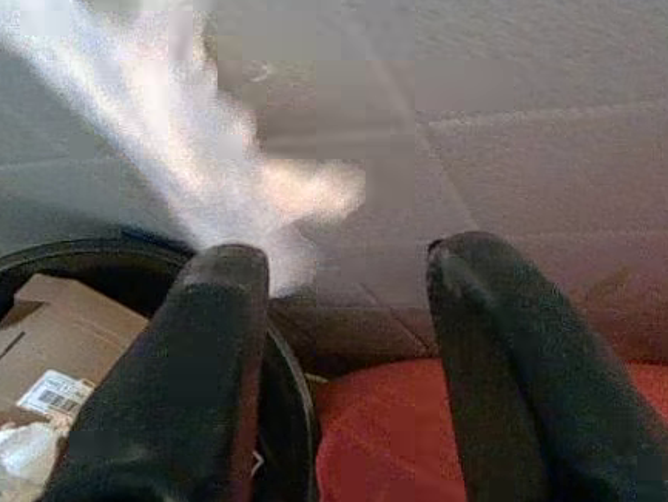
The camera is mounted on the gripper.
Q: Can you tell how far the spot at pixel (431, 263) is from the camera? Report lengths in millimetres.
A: Approximately 100 millimetres.
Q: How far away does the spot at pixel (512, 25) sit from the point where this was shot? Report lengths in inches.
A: The spot at pixel (512, 25) sits about 8 inches away.
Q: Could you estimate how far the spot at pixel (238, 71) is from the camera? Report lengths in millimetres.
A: Close to 233 millimetres.
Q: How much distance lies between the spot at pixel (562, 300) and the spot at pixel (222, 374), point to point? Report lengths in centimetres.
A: Straight line: 4 centimetres.
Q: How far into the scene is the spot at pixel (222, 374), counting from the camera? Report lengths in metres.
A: Somewhere near 0.06 metres.
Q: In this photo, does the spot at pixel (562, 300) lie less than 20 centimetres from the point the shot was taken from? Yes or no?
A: yes
